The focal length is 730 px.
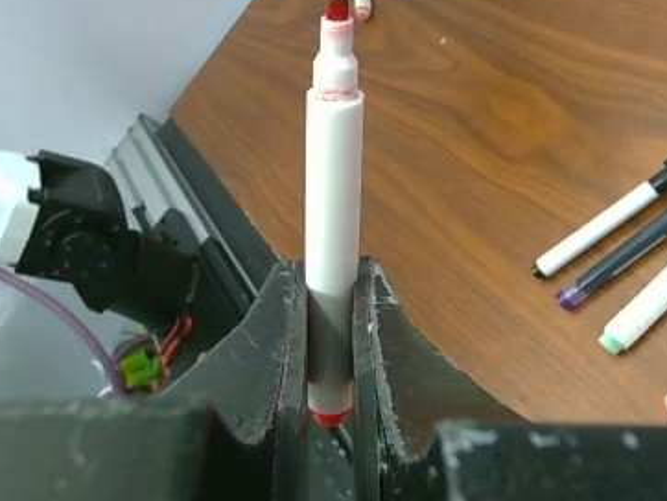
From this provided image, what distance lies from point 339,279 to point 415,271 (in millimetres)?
311

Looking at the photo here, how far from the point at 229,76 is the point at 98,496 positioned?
0.706 meters

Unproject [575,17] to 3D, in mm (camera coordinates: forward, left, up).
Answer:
(424, -146, 140)

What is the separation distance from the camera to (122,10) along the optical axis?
0.717 meters

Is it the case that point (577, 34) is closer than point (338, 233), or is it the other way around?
point (338, 233)

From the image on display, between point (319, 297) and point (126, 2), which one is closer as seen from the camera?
point (319, 297)

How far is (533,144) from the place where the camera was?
407 millimetres

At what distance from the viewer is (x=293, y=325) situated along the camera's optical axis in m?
0.107

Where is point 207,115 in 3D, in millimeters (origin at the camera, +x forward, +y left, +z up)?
(705, 124, 133)

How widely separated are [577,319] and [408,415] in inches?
11.60

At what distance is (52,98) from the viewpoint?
2.415 ft

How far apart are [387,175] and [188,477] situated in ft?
1.481

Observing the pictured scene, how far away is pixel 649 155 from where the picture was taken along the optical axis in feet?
1.163

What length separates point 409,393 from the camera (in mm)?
82

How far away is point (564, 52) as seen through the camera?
41.9 cm

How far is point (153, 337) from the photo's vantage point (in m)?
0.572

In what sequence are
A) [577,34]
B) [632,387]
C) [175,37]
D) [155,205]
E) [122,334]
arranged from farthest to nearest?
[175,37]
[155,205]
[122,334]
[577,34]
[632,387]

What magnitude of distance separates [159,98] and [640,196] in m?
0.573

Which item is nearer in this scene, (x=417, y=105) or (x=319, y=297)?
(x=319, y=297)

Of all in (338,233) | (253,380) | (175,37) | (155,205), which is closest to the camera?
(253,380)

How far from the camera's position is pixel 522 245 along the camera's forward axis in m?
0.387

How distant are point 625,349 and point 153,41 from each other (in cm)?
59.0

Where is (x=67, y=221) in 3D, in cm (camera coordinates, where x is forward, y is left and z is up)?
(46.6, 17.1, 1.9)
